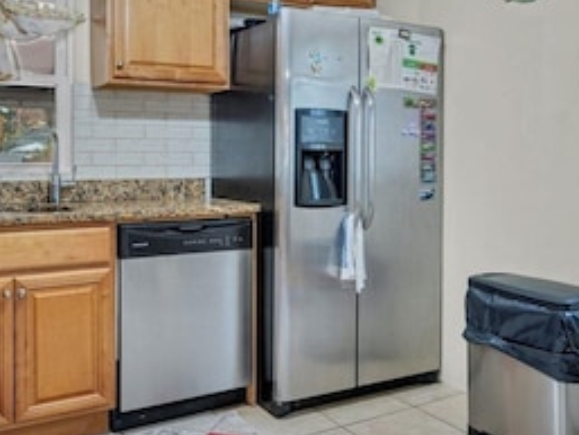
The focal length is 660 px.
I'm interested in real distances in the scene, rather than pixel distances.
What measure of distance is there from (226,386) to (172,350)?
33cm

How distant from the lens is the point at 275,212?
10.0 ft

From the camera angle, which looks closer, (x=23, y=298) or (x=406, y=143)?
(x=23, y=298)

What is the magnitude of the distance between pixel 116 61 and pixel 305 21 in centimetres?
90

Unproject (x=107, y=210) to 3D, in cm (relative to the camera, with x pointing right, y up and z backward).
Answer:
(-77, 4, -284)

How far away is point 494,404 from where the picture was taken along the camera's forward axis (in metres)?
2.66

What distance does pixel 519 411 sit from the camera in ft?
8.40

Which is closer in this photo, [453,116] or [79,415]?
[79,415]

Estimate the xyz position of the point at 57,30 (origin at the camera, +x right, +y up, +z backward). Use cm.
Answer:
(-113, 92, -321)

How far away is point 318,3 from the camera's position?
363 cm

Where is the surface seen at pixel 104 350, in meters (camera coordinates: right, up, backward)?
(-0.76, -0.54, -2.82)

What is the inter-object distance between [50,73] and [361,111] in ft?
5.02

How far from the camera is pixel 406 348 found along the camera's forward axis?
11.1ft

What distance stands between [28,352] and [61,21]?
158 centimetres

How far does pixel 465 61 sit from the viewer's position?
3250mm

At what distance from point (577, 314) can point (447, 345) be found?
1159mm

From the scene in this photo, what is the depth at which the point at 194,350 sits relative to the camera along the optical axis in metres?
3.02

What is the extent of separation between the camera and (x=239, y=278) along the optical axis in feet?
10.2

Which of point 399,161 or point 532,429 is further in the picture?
point 399,161

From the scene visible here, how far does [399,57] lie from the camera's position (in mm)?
3215

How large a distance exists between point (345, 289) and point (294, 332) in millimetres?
323
